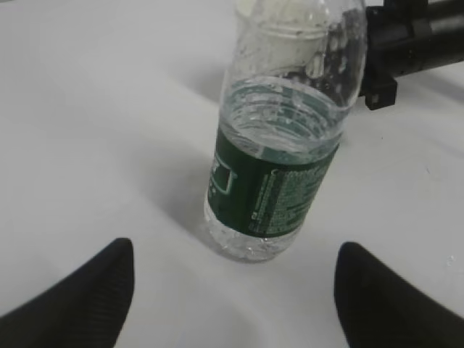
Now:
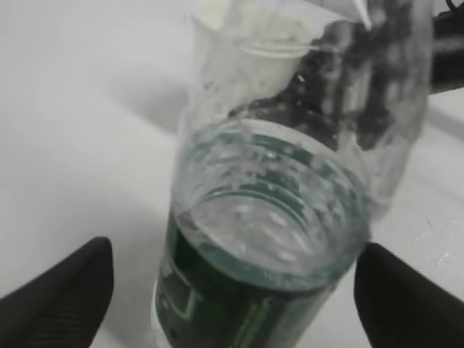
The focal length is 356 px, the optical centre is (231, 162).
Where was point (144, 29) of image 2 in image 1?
[192, 21]
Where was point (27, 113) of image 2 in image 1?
[109, 87]
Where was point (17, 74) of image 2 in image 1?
[97, 59]
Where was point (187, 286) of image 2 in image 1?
[228, 169]
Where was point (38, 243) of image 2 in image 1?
[126, 171]
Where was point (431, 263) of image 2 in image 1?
[423, 199]
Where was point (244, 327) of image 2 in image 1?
[261, 193]
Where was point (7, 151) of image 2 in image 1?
[99, 113]
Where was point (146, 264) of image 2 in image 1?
[199, 187]
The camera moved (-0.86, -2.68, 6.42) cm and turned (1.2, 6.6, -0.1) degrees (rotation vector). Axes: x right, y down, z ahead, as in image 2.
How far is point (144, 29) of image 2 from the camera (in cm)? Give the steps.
Match in image 1: (192, 21)
Lens distortion: small
With the camera's turn undone = (192, 21) rotated by (-1.2, -6.6, 0.1) degrees = (151, 27)
Shift in x = 151 - 144 = 7 px, too small to triangulate
Depth ~ 39.8 cm
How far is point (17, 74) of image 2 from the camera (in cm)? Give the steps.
Match in image 1: (97, 59)
Lens distortion: small
With the camera's turn undone = (97, 59) rotated by (-1.2, -6.6, 0.1) degrees = (49, 62)
Shift in x = 49 - 17 = 32 px
Pixels from centre = 49 - 231 = -182 px
Depth = (focal length * move right - pixels from centre * move ahead) / shift = (356 * (-0.86) - (-182) * 6.42) / 32 = (-306.16 - (-1168.44)) / 32 = 862.28 / 32 = 26.9 cm
